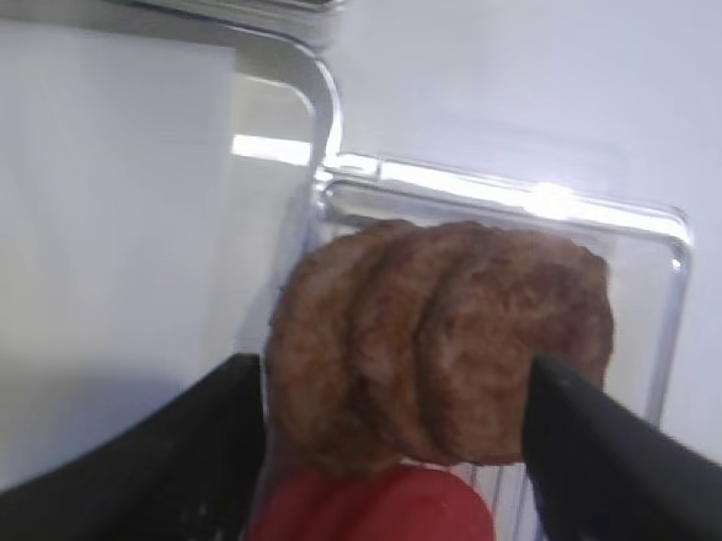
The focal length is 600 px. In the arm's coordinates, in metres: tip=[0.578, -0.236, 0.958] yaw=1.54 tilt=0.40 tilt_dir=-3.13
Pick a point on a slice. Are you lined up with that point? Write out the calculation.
Slice: pixel (389, 306)
Going straight down, the gripper lands at: (396, 358)
Offset right in the image ~ -0.003 m
Offset up in the image ~ 0.017 m
Image right, in the arm's axes = (cos(yaw), sin(yaw)) = (cos(1.54), sin(1.54)) = (0.031, 1.000)
Image up, in the arm's axes = (-sin(yaw), cos(yaw)) = (-1.000, 0.031)
Move = offset right * image right + offset up * image up = -0.003 * (0.031, 1.000) + 0.017 * (-1.000, 0.031) = (-0.017, -0.002) m
New position = tip + move = (0.578, -0.236) + (-0.017, -0.002) = (0.561, -0.238) m
Distance to move = sqrt((-0.017)**2 + (-0.002)**2) = 0.017 m
Lined up (within 0.02 m)? 0.017 < 0.02, so yes
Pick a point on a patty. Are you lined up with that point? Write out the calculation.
Patty: pixel (529, 295)
Going straight down, the gripper lands at: (396, 358)
Offset right in the image ~ 0.047 m
Offset up in the image ~ 0.020 m
Image right, in the arm's axes = (cos(yaw), sin(yaw)) = (cos(1.54), sin(1.54)) = (0.031, 1.000)
Image up, in the arm's axes = (-sin(yaw), cos(yaw)) = (-1.000, 0.031)
Move = offset right * image right + offset up * image up = 0.047 * (0.031, 1.000) + 0.020 * (-1.000, 0.031) = (-0.019, 0.048) m
New position = tip + move = (0.578, -0.236) + (-0.019, 0.048) = (0.559, -0.188) m
Distance to move = sqrt((-0.019)**2 + 0.048**2) = 0.052 m
Lined up (within 0.02 m)? 0.052 >= 0.02, so no
